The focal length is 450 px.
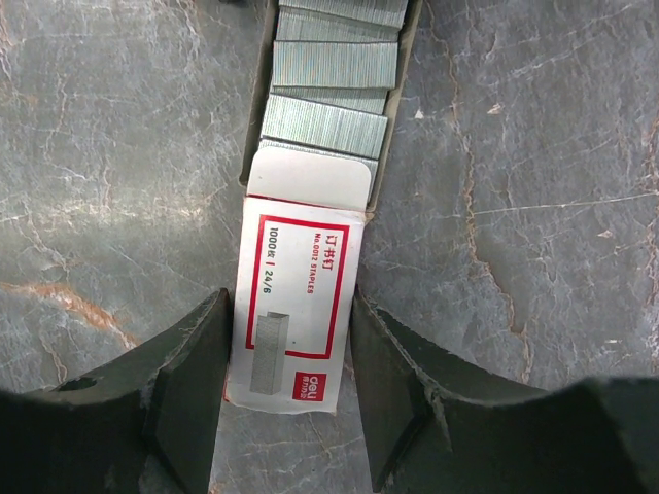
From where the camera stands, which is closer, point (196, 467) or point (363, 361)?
point (196, 467)

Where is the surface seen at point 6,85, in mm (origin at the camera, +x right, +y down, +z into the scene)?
(-101, -51, 131)

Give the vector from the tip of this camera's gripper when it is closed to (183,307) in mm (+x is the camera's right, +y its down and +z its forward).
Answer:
(-37, 4, 2)

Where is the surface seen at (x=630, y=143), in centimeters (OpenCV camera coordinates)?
(9.7, -3.3, 15.1)

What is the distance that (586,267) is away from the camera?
6.26 inches

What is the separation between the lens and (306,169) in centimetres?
12.9

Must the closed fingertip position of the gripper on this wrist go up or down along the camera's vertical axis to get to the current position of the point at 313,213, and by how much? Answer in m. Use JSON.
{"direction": "up", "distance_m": 0.027}

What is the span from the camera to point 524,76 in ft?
0.473

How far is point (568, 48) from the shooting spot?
14.3 cm

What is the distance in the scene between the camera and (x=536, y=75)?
144mm

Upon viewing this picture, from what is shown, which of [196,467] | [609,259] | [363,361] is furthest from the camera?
[609,259]

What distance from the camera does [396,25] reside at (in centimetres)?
13.0

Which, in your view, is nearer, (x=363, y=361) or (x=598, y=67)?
(x=363, y=361)

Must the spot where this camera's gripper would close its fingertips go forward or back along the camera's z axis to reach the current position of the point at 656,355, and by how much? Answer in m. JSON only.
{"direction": "forward", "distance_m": 0.020}

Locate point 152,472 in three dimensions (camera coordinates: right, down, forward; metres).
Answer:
(-0.026, 0.034, 0.064)

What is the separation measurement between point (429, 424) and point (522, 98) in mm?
119

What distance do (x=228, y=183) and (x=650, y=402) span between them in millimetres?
126

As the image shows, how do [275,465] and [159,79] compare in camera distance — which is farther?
[275,465]

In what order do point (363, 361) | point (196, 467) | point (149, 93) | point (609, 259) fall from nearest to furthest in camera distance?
1. point (196, 467)
2. point (363, 361)
3. point (149, 93)
4. point (609, 259)

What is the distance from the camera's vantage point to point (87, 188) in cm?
13.9

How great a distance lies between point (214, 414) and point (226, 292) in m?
0.038

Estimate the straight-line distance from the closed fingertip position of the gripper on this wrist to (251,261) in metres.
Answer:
0.023

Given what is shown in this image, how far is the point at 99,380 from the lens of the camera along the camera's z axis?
0.072 m

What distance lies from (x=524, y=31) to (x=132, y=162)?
0.129m

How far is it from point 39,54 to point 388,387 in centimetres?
14.0

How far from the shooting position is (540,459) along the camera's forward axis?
0.138 ft

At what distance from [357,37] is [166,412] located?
11.4 cm
